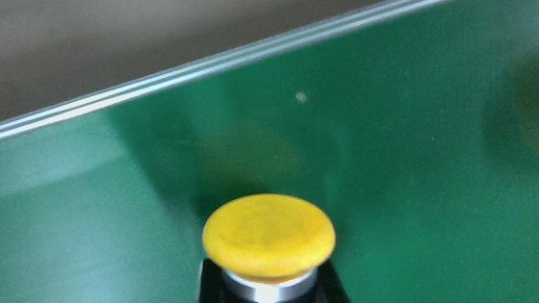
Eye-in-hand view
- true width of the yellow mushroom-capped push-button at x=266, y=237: 39 mm
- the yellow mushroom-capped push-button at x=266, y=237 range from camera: 133 mm
